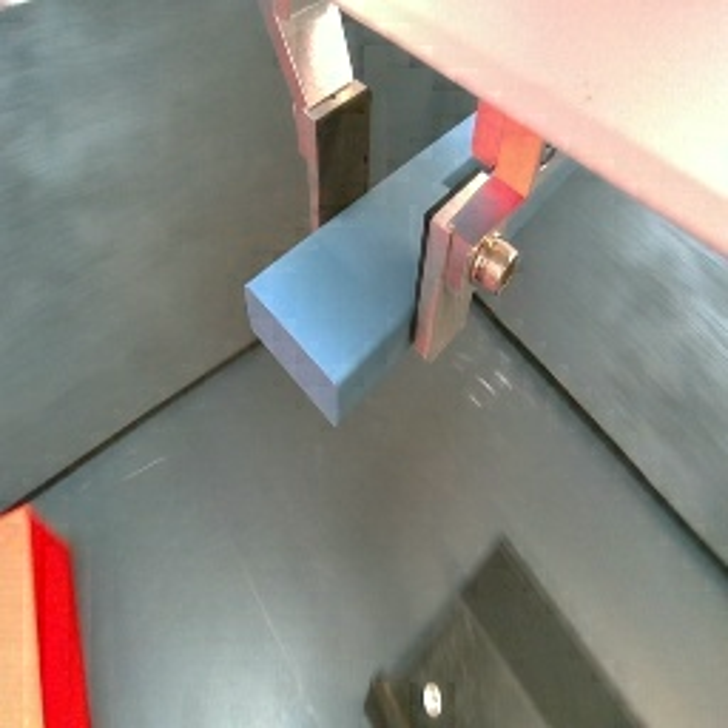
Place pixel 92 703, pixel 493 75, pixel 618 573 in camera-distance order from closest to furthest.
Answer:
pixel 493 75
pixel 92 703
pixel 618 573

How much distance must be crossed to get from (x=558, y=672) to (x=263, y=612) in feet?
0.565

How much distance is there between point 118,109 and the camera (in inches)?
11.72

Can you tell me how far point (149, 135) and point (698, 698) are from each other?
1.442 ft

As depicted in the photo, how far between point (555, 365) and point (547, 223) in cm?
8.7

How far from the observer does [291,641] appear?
26.7 centimetres

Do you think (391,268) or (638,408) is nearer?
(391,268)

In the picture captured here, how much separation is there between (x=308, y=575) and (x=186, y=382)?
144 millimetres

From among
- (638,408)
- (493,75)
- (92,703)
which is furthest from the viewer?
(638,408)

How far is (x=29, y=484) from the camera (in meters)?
0.295

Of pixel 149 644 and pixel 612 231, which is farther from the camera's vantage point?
pixel 612 231

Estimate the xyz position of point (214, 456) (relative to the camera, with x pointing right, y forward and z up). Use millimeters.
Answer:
(-101, 320, -48)

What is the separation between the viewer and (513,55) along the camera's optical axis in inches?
2.76

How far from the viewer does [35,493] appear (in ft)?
0.983

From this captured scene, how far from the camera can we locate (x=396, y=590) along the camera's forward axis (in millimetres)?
283

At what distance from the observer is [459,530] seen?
0.991 feet

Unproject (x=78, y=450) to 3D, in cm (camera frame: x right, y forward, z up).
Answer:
(-19.2, 30.7, -4.4)

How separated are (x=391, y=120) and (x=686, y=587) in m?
0.347

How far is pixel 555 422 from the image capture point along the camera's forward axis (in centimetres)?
34.3

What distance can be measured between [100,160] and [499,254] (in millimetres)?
289

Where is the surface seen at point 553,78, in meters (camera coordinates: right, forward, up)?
(0.030, 0.067, 0.033)

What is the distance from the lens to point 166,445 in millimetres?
323
